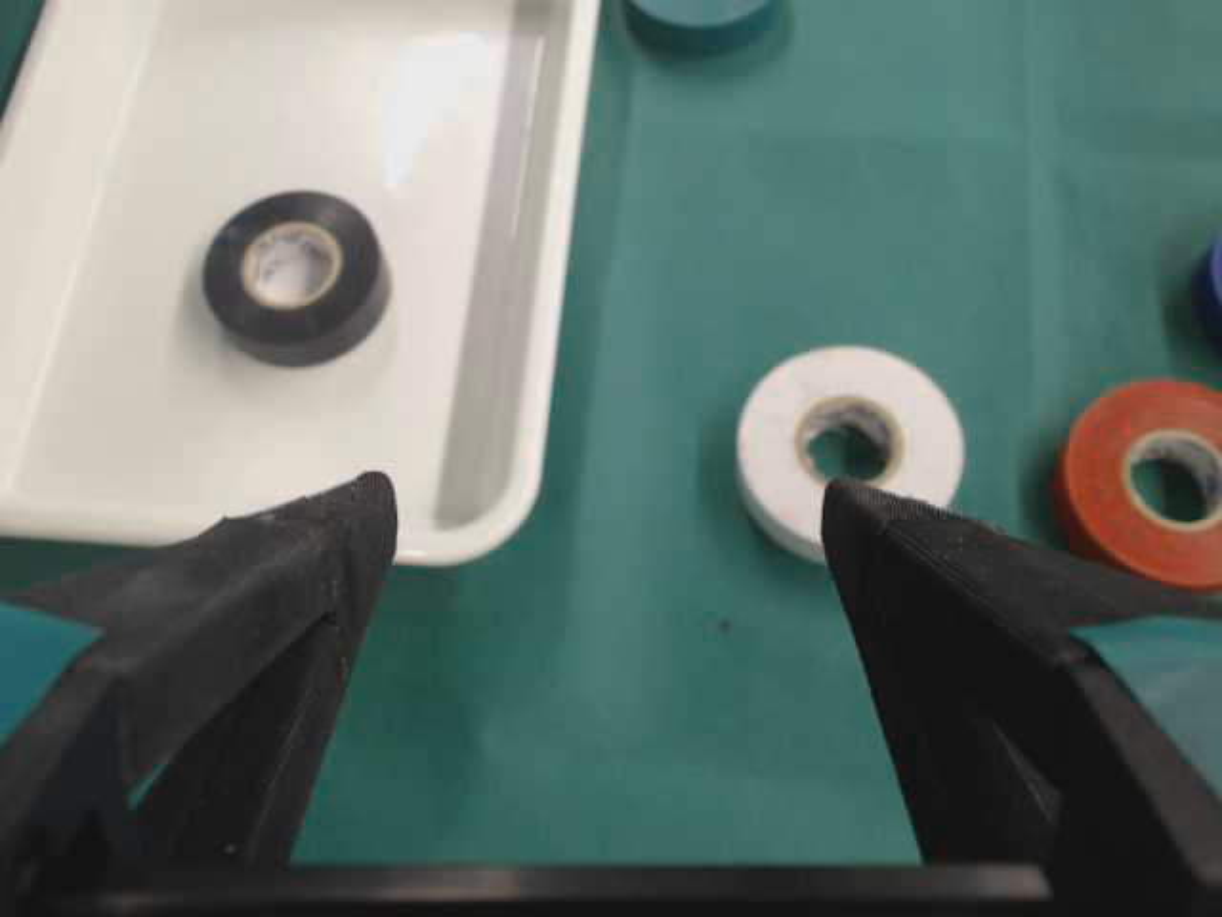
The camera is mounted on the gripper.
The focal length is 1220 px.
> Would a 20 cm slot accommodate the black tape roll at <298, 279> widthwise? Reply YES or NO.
YES
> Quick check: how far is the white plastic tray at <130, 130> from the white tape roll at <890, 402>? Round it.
The distance is about 33 cm.
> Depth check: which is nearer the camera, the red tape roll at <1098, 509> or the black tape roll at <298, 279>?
It looks like the red tape roll is nearer.
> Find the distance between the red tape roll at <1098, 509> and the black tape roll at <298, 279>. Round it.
That's roughly 30 cm.
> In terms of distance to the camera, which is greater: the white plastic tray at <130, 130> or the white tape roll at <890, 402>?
That's the white plastic tray.
